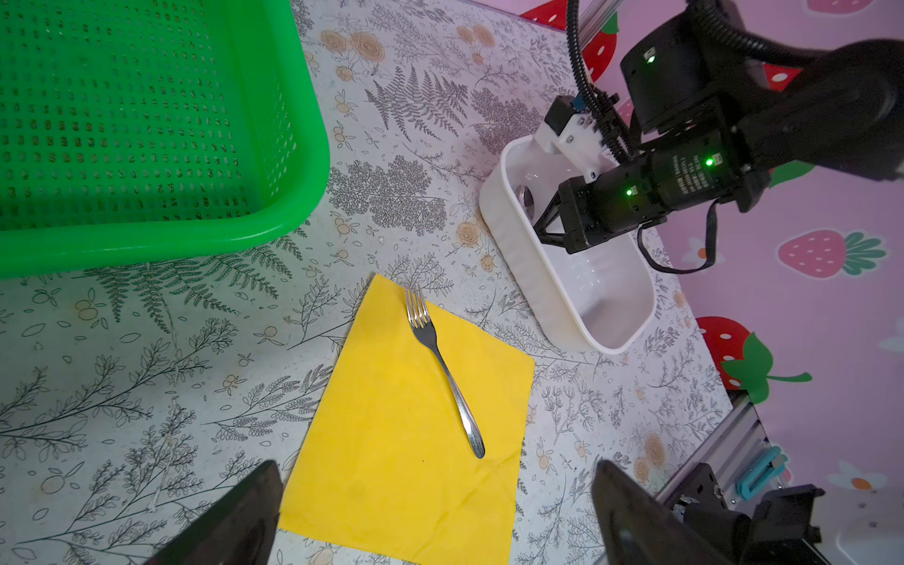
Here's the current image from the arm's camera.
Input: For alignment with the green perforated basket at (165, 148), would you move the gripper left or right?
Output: Left, as far as I can tell.
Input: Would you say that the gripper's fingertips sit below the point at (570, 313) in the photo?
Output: Yes.
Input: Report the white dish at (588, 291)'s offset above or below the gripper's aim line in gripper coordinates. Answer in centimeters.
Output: For the arm to point straight at the white dish at (588, 291), its up/down shift in the gripper's frame is 10.3 cm down.
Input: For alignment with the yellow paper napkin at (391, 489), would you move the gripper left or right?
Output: Left, as far as I can tell.
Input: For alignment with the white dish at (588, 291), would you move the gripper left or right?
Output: Right, as far as I can tell.
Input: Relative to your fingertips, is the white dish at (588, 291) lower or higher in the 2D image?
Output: In the 2D image, the white dish at (588, 291) appears higher than the fingertips.
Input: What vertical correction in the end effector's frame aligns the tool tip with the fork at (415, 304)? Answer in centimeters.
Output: The up/down offset of the fork at (415, 304) from the tool axis, in the end effector's frame, is 6.0 cm down.
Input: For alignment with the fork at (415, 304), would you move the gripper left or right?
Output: Left, as far as I can tell.
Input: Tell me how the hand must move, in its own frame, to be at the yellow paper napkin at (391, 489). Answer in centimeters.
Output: You'd move 3.7 cm to the left, 16.0 cm down and 10.5 cm forward.
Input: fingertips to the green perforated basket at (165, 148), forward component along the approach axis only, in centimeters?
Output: About 21.0 cm.
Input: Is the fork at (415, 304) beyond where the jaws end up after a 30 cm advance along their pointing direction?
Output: no
